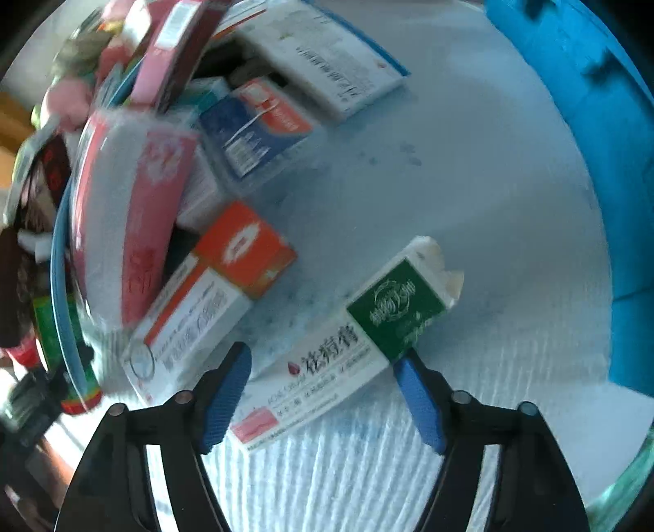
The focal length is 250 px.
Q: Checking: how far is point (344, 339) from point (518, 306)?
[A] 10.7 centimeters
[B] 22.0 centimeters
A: [A]
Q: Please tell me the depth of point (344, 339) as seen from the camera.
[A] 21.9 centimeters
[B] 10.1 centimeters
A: [B]
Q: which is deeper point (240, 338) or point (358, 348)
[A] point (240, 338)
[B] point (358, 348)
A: [A]
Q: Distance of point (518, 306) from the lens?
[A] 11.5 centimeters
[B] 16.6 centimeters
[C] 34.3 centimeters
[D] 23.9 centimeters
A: [A]
